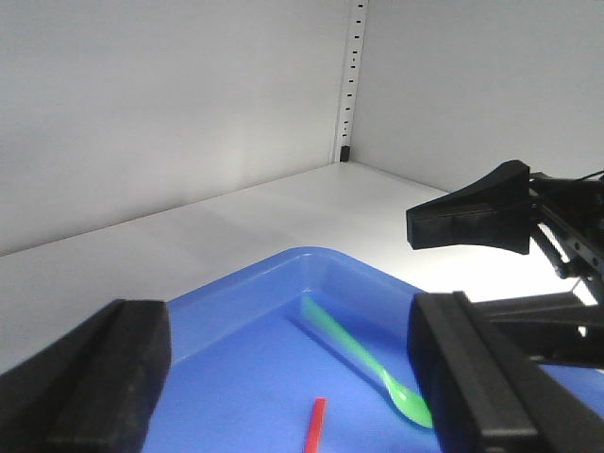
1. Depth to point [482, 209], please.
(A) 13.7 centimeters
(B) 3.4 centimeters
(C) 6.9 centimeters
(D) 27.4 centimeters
D
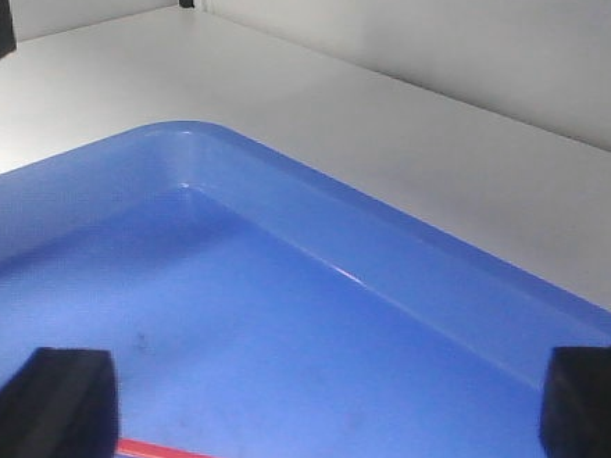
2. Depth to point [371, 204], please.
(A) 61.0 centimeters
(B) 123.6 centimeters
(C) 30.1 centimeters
C
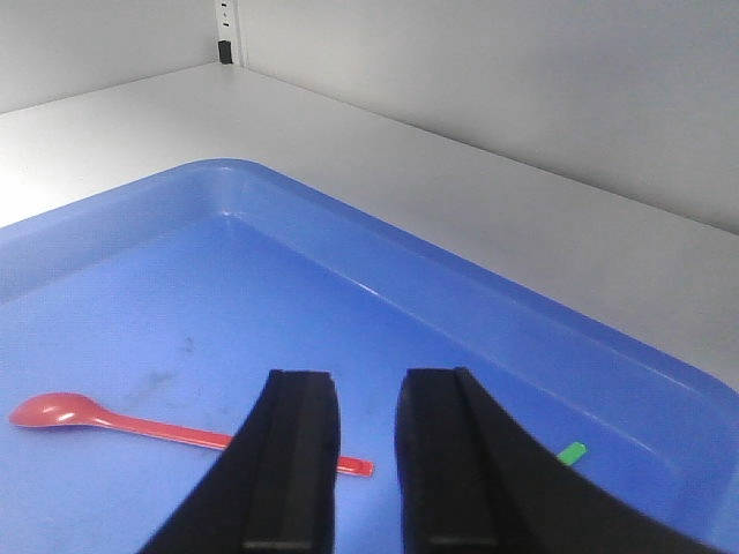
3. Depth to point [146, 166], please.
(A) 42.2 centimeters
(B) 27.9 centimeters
A
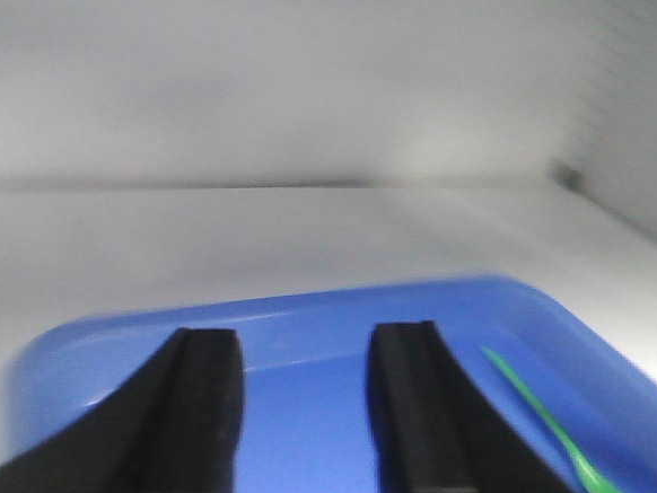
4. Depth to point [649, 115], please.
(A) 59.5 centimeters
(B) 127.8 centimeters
A
